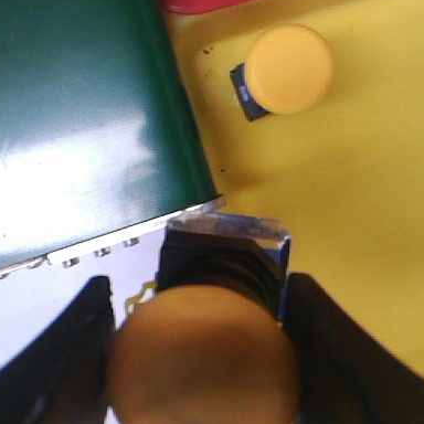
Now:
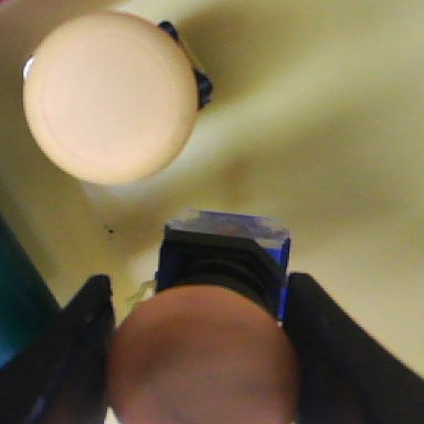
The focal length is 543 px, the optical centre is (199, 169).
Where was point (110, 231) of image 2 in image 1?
[222, 170]
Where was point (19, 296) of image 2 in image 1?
[206, 170]
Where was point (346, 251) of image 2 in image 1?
[376, 215]
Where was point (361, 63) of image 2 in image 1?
[408, 96]
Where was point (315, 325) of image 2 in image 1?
on the gripper
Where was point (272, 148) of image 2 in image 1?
[341, 138]
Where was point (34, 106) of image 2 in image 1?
[251, 64]
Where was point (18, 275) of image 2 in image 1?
[206, 159]
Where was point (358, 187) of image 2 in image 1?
[391, 175]
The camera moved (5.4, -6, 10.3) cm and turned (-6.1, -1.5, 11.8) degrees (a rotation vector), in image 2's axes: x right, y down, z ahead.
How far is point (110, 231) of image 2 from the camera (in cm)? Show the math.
Match in image 1: (222, 170)
Lens distortion: small
With the camera's turn undone = (222, 170) rotated by (6.1, 1.5, -11.8) degrees = (230, 106)
Disparity in y = 106 - 231 = -125 px
Pixels from centre = 106 - 169 = -63 px
Depth = (focal length * move down - pixels from centre * move ahead) / disparity = (543 * (-6) - (-63) * 10.3) / (-125) = (-3258 - (-648.9)) / (-125) = -2609.1 / (-125) = 20.9 cm
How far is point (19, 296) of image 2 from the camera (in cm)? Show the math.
Match in image 1: (206, 170)
Lens distortion: small
With the camera's turn undone = (206, 170) rotated by (6.1, 1.5, -11.8) degrees = (214, 109)
Disparity in x = 214 - 19 = 195 px
Pixels from centre = 214 - 199 = 15 px
Depth = (focal length * move right - pixels from centre * move ahead) / disparity = (543 * 5.4 - 15 * 10.3) / 195 = (2932.2 - 154.5) / 195 = 2777.7 / 195 = 14.2 cm
